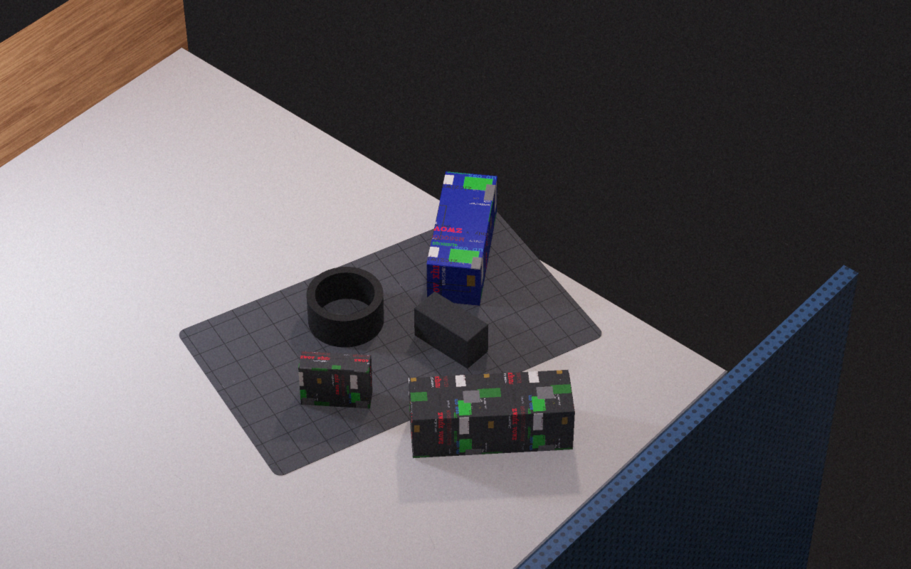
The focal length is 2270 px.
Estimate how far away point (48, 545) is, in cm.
264.5
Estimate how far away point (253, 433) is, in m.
2.77
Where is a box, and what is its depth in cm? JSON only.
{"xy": [335, 379], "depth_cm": 276.2}
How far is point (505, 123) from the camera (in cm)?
429.0
